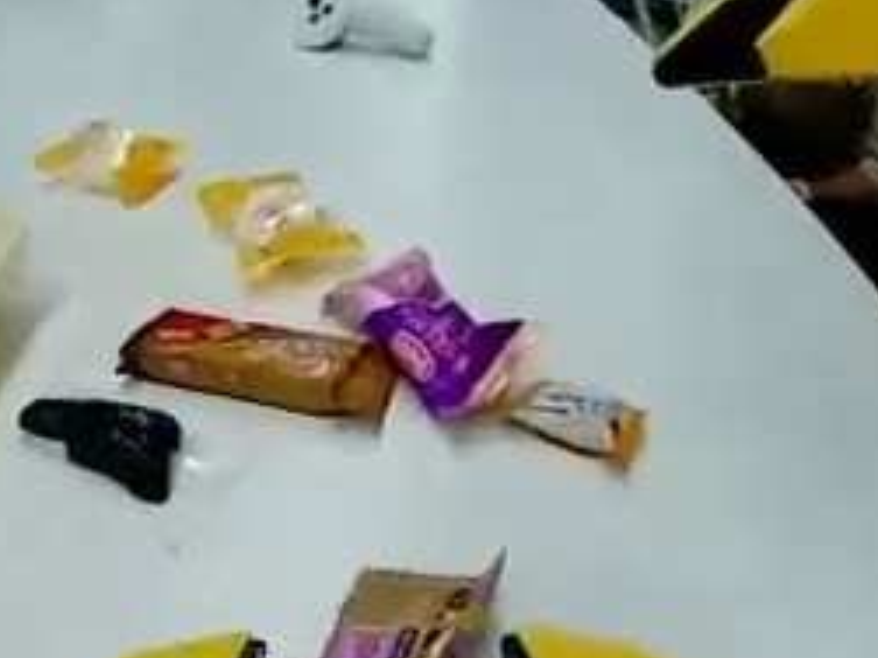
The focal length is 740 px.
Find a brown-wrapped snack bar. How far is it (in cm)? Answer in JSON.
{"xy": [285, 369], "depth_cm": 22.2}
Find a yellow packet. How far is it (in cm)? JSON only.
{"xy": [106, 159], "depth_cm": 35.7}
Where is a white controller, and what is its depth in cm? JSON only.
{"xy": [323, 29], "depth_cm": 62.5}
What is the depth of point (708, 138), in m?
0.477
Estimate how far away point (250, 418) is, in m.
0.220
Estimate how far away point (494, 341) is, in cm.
22.7
